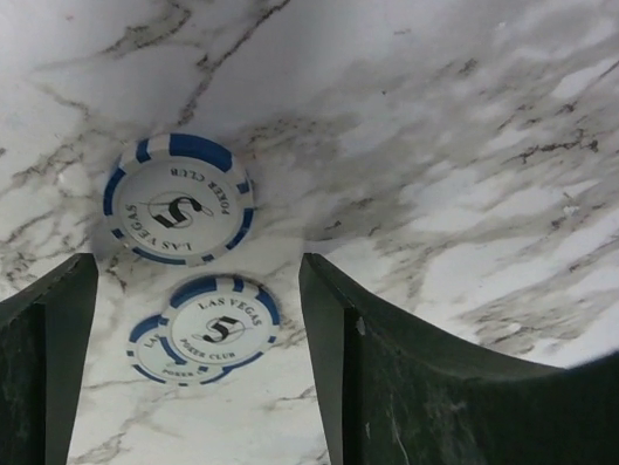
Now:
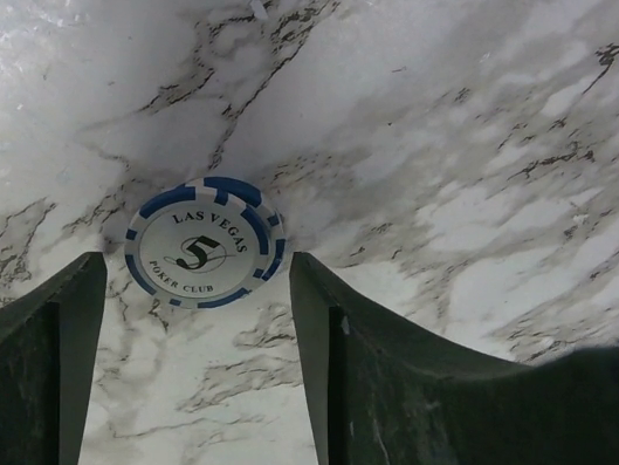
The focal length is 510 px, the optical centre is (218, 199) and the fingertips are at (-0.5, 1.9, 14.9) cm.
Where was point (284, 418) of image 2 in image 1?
[244, 380]
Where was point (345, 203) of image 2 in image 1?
[326, 174]
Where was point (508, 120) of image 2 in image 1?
[514, 99]
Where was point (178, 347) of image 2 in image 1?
[135, 307]
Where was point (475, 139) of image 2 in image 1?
[475, 118]
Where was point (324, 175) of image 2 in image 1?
[306, 142]
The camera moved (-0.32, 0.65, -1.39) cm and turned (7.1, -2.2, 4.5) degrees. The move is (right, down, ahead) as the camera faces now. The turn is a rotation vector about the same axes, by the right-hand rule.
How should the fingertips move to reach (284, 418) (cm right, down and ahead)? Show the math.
In image 1: (244, 380)
Lens distortion: small
Without the rotation = (244, 380) rotated by (-7.1, 2.2, -4.5) degrees = (283, 452)
Parallax in y = 452 - 418 = 34 px
Pixels from centre = 452 - 199 = 253 px
Depth = (focal length · move down - pixels from centre · move ahead) / parallax = (510 · 0.65 - 253 · (-1.39)) / 34 = (331.5 - (-351.67)) / 34 = 683.17 / 34 = 20.1 cm
Right of the camera = (x - centre x) · depth / focal length = (284 - 218) · 20.1 / 510 = 2.6 cm
Down from the camera = (y - centre y) · depth / focal length = (418 - 199) · 20.1 / 510 = 8.6 cm
From the fingertips = (right, down, depth) - fingertips = (2.6, 8.6, 20.1) - (-0.5, 1.9, 14.9) = (3.1, 6.7, 5.2) cm
Would closing now pinch that exact spot? no
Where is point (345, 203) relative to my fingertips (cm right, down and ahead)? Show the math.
In image 1: (326, 174)
Lens distortion: small
Without the rotation = (326, 174) rotated by (-7.1, 2.2, -4.5) degrees = (347, 228)
Parallax in y = 228 - 203 = 25 px
Pixels from centre = 228 - 199 = 29 px
Depth = (focal length · move down - pixels from centre · move ahead) / parallax = (510 · 0.65 - 29 · (-1.39)) / 25 = (331.5 - (-40.31)) / 25 = 371.81 / 25 = 14.9 cm
Right of the camera = (x - centre x) · depth / focal length = (345 - 218) · 14.9 / 510 = 3.7 cm
Down from the camera = (y - centre y) · depth / focal length = (203 - 199) · 14.9 / 510 = 0.1 cm
From the fingertips = (right, down, depth) - fingertips = (3.7, 0.1, 14.9) - (-0.5, 1.9, 14.9) = (4.2, -1.8, 0.0) cm
Would closing now pinch that exact spot? maybe
